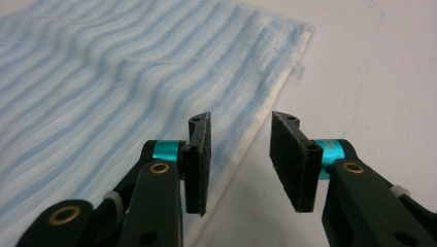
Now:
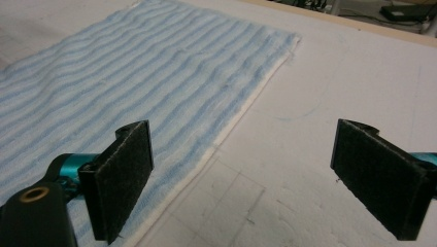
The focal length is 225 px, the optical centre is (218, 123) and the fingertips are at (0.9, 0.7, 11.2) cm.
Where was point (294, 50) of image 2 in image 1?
[303, 57]
